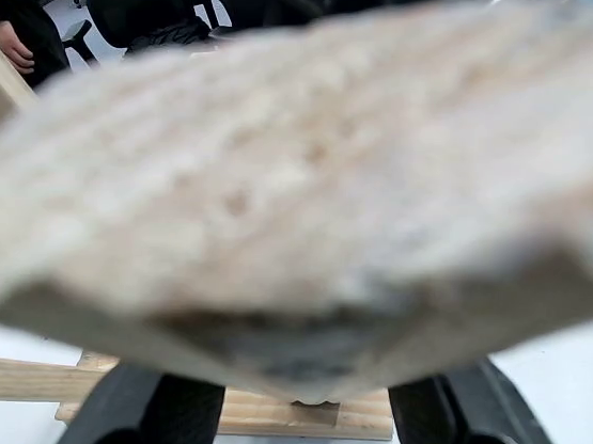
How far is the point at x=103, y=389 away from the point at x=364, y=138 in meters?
0.062 meters

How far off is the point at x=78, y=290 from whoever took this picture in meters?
0.037 meters

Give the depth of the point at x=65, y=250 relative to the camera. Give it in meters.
0.039 meters

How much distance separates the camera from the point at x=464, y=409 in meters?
0.053 meters

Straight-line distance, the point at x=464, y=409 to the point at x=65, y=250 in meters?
0.065 meters

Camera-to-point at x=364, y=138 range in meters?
0.045 meters

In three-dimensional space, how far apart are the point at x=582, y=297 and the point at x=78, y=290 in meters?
0.057 meters

